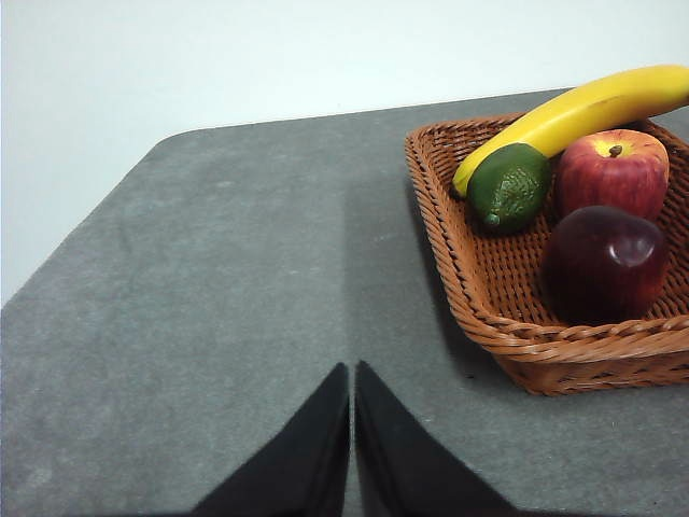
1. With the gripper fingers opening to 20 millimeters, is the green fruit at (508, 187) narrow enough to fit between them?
No
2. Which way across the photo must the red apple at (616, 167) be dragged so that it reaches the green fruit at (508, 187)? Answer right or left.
Left
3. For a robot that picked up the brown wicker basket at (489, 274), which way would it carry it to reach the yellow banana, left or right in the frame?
Right
